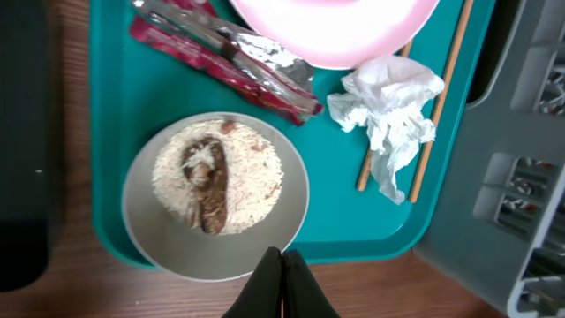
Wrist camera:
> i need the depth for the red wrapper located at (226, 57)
Approximately 17.5 centimeters.
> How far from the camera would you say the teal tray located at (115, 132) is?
19.7 centimeters or so.
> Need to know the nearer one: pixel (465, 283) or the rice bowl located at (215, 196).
It looks like the rice bowl located at (215, 196) is nearer.
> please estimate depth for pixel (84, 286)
I'd estimate 22.5 centimeters.
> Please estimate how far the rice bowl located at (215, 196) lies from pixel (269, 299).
Roughly 14.7 centimeters.
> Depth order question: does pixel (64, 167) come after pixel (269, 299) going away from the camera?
Yep
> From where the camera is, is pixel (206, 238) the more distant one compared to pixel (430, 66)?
Nope
